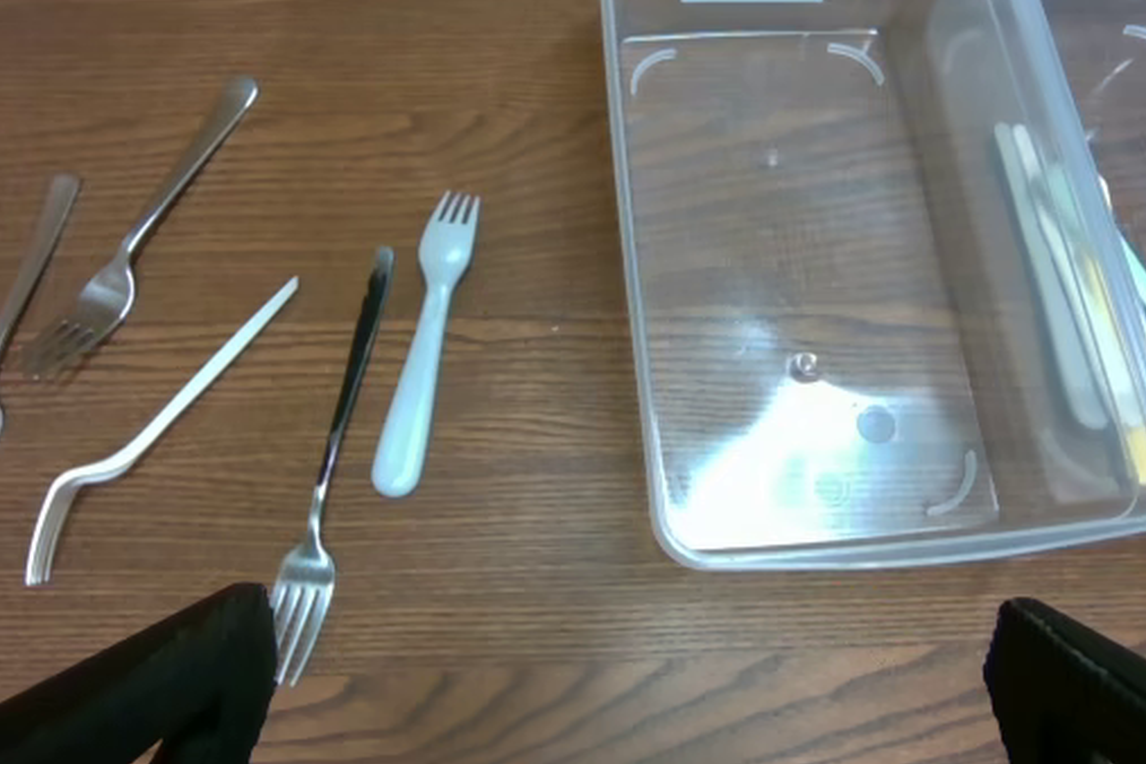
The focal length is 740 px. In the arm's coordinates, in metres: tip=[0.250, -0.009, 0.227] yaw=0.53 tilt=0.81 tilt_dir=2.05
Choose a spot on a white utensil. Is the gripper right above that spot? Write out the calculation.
White utensil: at (107, 469)
Spot straight below the gripper: (600, 627)
Gap right in the image ≈ -0.221 m
Gap up in the image ≈ 0.064 m
Image right, in the arm's axes = (cos(yaw), sin(yaw)) = (cos(0.53), sin(0.53)) = (0.863, 0.506)
Image up, in the arm's axes = (-sin(yaw), cos(yaw)) = (-0.506, 0.863)
Move = gap right · image right + gap up · image up = -0.221 · (0.863, 0.506) + 0.064 · (-0.506, 0.863) = (-0.223, -0.057) m
New position = tip + move = (0.250, -0.009) + (-0.223, -0.057) = (0.027, -0.066) m
Distance to move = √((-0.223)² + (-0.057)²) = 0.230 m
Lined up (within 0.02 m)? 0.230 ≥ 0.02, so no
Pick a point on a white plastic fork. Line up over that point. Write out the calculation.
White plastic fork: at (444, 256)
Spot straight below the gripper: (600, 627)
Gap right in the image ≈ -0.081 m
Gap up in the image ≈ 0.172 m
Image right, in the arm's axes = (cos(yaw), sin(yaw)) = (cos(0.53), sin(0.53)) = (0.863, 0.506)
Image up, in the arm's axes = (-sin(yaw), cos(yaw)) = (-0.506, 0.863)
Move = gap right · image right + gap up · image up = -0.081 · (0.863, 0.506) + 0.172 · (-0.506, 0.863) = (-0.157, 0.107) m
New position = tip + move = (0.250, -0.009) + (-0.157, 0.107) = (0.093, 0.098) m
Distance to move = √((-0.157)² + 0.107²) = 0.190 m
Lined up already (within 0.02 m)? 0.190 ≥ 0.02, so no
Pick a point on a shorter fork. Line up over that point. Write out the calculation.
Shorter fork: at (308, 570)
Spot straight below the gripper: (600, 627)
Gap right in the image ≈ -0.127 m
Gap up in the image ≈ 0.022 m
Image right, in the arm's axes = (cos(yaw), sin(yaw)) = (cos(0.53), sin(0.53)) = (0.863, 0.506)
Image up, in the arm's axes = (-sin(yaw), cos(yaw)) = (-0.506, 0.863)
Move = gap right · image right + gap up · image up = -0.127 · (0.863, 0.506) + 0.022 · (-0.506, 0.863) = (-0.121, -0.045) m
New position = tip + move = (0.250, -0.009) + (-0.121, -0.045) = (0.129, -0.054) m
Distance to move = √((-0.121)² + (-0.045)²) = 0.129 m
Lined up already (within 0.02 m)? 0.129 ≥ 0.02, so no
